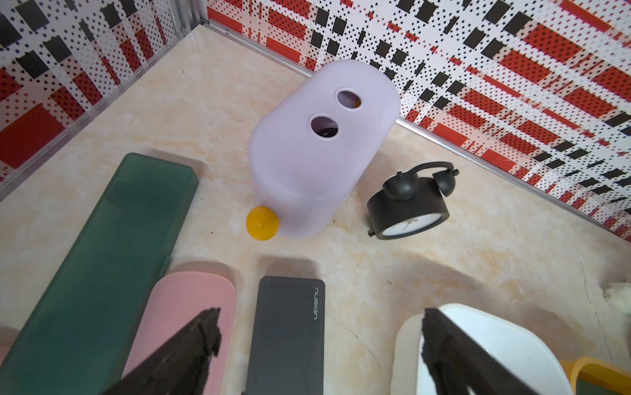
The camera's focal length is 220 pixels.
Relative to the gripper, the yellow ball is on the left.
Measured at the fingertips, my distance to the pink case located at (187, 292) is 7.0 inches.
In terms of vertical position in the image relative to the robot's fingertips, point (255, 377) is further down.
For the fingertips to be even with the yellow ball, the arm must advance 4.2 inches.
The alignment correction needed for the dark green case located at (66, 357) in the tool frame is 7.5 inches left and 3.6 inches down.
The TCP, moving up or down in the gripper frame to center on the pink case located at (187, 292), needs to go 3.4 inches down.
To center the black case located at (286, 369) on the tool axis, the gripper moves 1.2 inches left and 5.1 inches down.
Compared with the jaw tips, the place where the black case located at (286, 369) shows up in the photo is lower.
